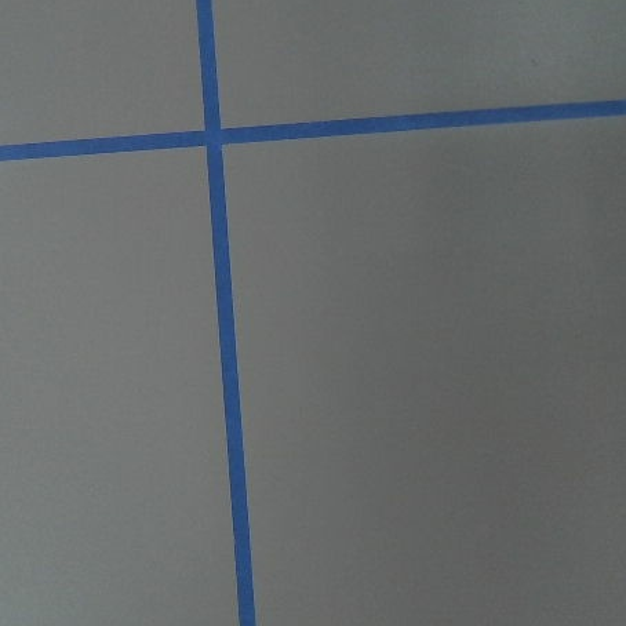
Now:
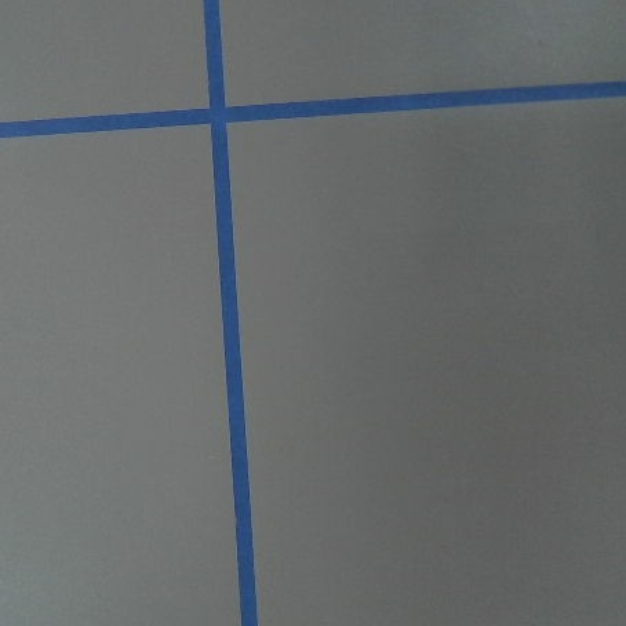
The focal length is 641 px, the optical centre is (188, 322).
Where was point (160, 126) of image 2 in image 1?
[156, 148]
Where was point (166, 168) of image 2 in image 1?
[162, 191]
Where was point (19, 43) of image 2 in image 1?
[15, 67]
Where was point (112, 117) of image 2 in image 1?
[108, 140]
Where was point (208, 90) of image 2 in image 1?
[203, 112]
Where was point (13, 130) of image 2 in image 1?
[9, 153]
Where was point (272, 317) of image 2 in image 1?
[269, 338]
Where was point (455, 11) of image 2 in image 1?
[449, 32]
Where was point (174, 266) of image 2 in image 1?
[171, 288]
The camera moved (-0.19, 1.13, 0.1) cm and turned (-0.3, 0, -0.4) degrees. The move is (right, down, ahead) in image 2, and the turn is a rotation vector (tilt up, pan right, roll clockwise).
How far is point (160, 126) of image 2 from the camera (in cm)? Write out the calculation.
Match in image 1: (156, 148)
Lens distortion: small
With the camera's turn undone = (156, 148) rotated by (0.3, 0, 0.4) degrees = (157, 144)
Parallax in y = 144 - 126 = 18 px
Pixels from centre = 144 - 322 = -178 px
Depth = (focal length * move down - pixels from centre * move ahead) / parallax = (641 * 1.13 - (-178) * 0.1) / 18 = (724.33 - (-17.8)) / 18 = 742.13 / 18 = 41.2 cm
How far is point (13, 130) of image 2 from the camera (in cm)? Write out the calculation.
Match in image 1: (9, 153)
Lens distortion: small
With the camera's turn undone = (9, 153) rotated by (0.3, 0, 0.4) degrees = (10, 148)
Parallax in y = 148 - 130 = 18 px
Pixels from centre = 148 - 322 = -174 px
Depth = (focal length * move down - pixels from centre * move ahead) / parallax = (641 * 1.13 - (-174) * 0.1) / 18 = (724.33 - (-17.4)) / 18 = 741.73 / 18 = 41.2 cm
